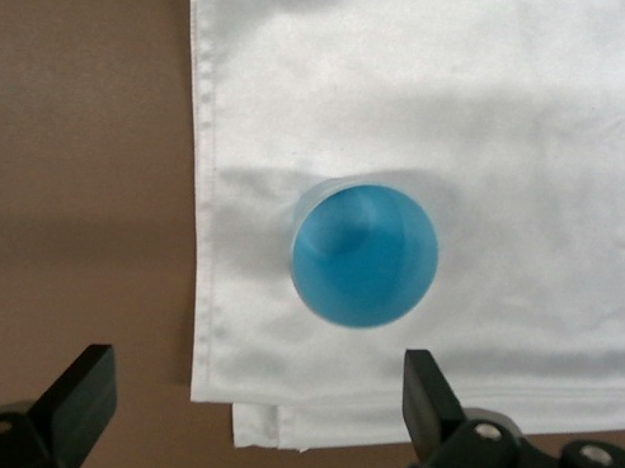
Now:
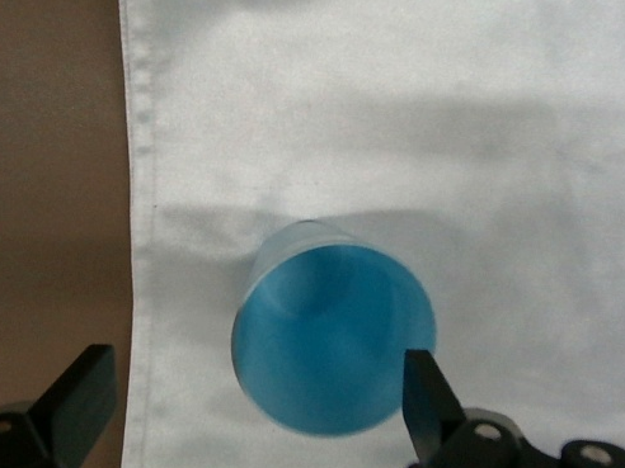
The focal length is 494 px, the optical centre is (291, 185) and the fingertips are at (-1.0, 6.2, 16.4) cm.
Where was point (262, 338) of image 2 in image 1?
[305, 266]
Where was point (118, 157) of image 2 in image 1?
[184, 131]
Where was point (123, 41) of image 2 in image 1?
[192, 39]
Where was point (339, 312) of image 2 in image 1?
[361, 252]
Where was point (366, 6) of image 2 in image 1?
[379, 8]
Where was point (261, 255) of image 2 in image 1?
[298, 207]
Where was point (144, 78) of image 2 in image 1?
[207, 67]
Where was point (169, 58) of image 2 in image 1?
[226, 52]
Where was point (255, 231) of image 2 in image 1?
[294, 187]
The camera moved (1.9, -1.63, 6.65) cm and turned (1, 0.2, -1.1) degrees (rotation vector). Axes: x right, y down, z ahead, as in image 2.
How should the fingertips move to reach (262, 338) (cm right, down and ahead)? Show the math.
In image 1: (305, 266)
Lens distortion: small
Without the rotation = (305, 266) rotated by (-1, -0.2, 1.1) degrees = (302, 275)
Parallax in y = 275 − 338 = -63 px
Pixels from centre = 275 − 185 = 90 px
Depth = (focal length × move down − pixels from centre × move ahead) ÷ parallax = (494 × (-1.63) − 90 × 6.65) ÷ (-63) = (-805.22 − 598.5) ÷ (-63) = -1403.72 ÷ (-63) = 22.3 cm
Right of the camera = (x − centre x) × depth ÷ focal length = (262 − 291) × 22.3 ÷ 494 = -1.3 cm
Down from the camera = (y − centre y) × depth ÷ focal length = (338 − 185) × 22.3 ÷ 494 = 6.9 cm
From the fingertips = (right, down, depth) − fingertips = (-1.3, 6.9, 22.3) − (-1.0, 6.2, 16.4) = (-0.3, 0.7, 5.9) cm
Would closing now pinch that exact spot? no
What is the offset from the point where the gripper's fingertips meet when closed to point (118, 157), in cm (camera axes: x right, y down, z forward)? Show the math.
In image 1: (184, 131)
Lens distortion: small
Without the rotation = (184, 131) rotated by (-1, -0.2, 1.1) degrees = (183, 138)
Parallax in x = 183 − 118 = 65 px
Pixels from centre = 183 − 291 = -108 px
Depth = (focal length × move right − pixels from centre × move ahead) ÷ parallax = (494 × 1.9 − (-108) × 6.65) ÷ 65 = (938.6 − (-718.2)) ÷ 65 = 1656.8 ÷ 65 = 25.5 cm
Right of the camera = (x − centre x) × depth ÷ focal length = (118 − 291) × 25.5 ÷ 494 = -8.9 cm
Down from the camera = (y − centre y) × depth ÷ focal length = (157 − 185) × 25.5 ÷ 494 = -1.4 cm
From the fingertips = (right, down, depth) − fingertips = (-8.9, -1.4, 25.5) − (-1.0, 6.2, 16.4) = (-7.9, -7.6, 9.1) cm
Would closing now pinch that exact spot? no
